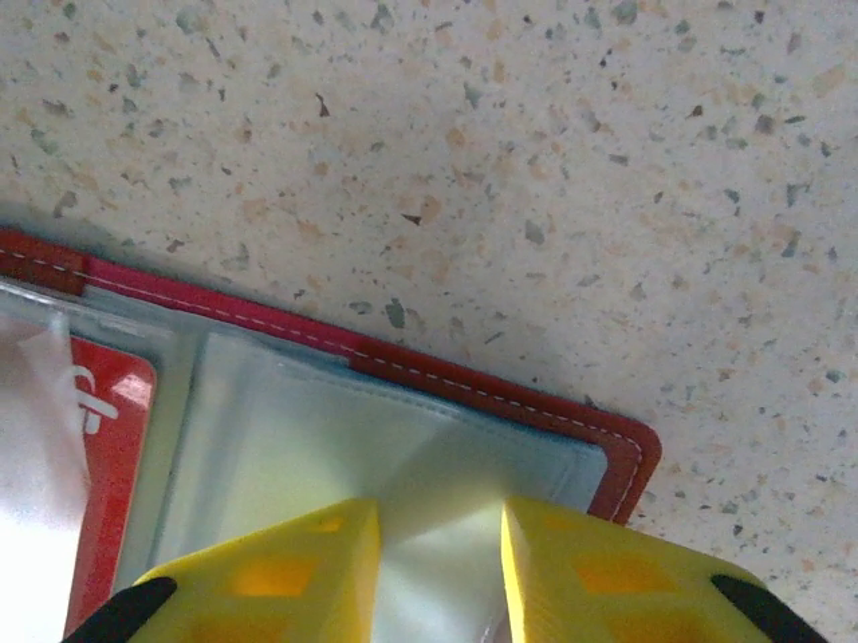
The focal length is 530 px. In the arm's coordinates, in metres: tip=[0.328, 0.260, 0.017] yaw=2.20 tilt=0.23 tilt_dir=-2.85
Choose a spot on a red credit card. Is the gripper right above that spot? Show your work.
Red credit card: at (114, 381)
Spot straight below the gripper: (438, 520)
Gap right in the picture ≈ -0.050 m
Gap up in the picture ≈ 0.030 m
Picture right, in the arm's axes = (cos(yaw), sin(yaw)) = (cos(2.20), sin(2.20)) = (-0.589, 0.808)
Picture up, in the arm's axes = (-sin(yaw), cos(yaw)) = (-0.808, -0.589)
Move = gap right × picture right + gap up × picture up = -0.050 × (-0.589, 0.808) + 0.030 × (-0.808, -0.589) = (0.005, -0.058) m
New position = tip + move = (0.328, 0.260) + (0.005, -0.058) = (0.333, 0.202) m
Length of the move = √(0.005² + (-0.058)²) = 0.058 m
Lined up (within 0.02 m)? 0.058 ≥ 0.02, so no
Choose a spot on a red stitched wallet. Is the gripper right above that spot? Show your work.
Red stitched wallet: at (36, 261)
Spot straight below the gripper: (438, 520)
Gap right in the picture ≈ -0.062 m
Gap up in the picture ≈ 0.048 m
Picture right, in the arm's axes = (cos(yaw), sin(yaw)) = (cos(2.20), sin(2.20)) = (-0.589, 0.808)
Picture up, in the arm's axes = (-sin(yaw), cos(yaw)) = (-0.808, -0.589)
Move = gap right × picture right + gap up × picture up = -0.062 × (-0.589, 0.808) + 0.048 × (-0.808, -0.589) = (-0.002, -0.078) m
New position = tip + move = (0.328, 0.260) + (-0.002, -0.078) = (0.326, 0.182) m
Length of the move = √((-0.002)² + (-0.078)²) = 0.078 m
Lined up (within 0.02 m)? 0.078 ≥ 0.02, so no
